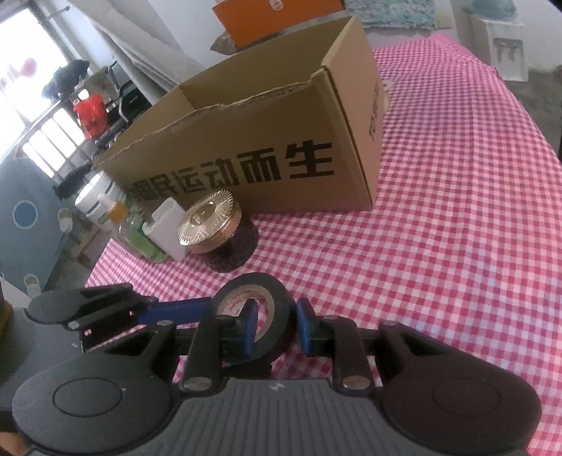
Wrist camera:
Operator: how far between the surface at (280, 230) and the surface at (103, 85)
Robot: 2.563 m.
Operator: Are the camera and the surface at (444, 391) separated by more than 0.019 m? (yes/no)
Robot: Yes.
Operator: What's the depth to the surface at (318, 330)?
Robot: 0.097 m.
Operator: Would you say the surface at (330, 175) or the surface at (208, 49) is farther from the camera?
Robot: The surface at (208, 49).
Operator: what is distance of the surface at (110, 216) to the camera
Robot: 0.228 m.
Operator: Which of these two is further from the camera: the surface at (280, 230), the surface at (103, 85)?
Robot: The surface at (103, 85).
